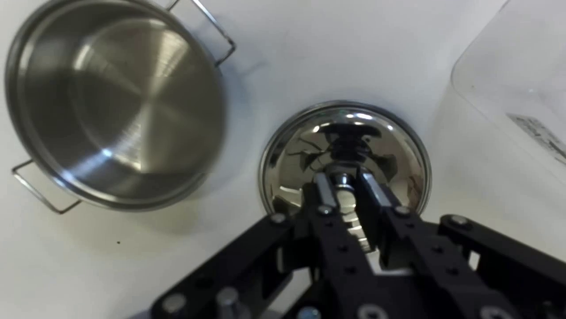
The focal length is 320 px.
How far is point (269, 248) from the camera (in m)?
0.103
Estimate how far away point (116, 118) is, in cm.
18.5
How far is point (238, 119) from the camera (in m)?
0.183
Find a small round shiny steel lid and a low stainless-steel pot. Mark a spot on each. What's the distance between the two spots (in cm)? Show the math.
Small round shiny steel lid: at (345, 131), depth ~ 17.3 cm
Low stainless-steel pot: at (115, 91), depth ~ 17.9 cm
Difference in the image plane ~ 12.8 cm
Depth difference = 17.9 - 17.3 = 0.6 cm
Distance = sqrt(difference in the image plane**2 + depth difference**2) = sqrt(12.8**2 + 0.6**2) = 12.8 cm
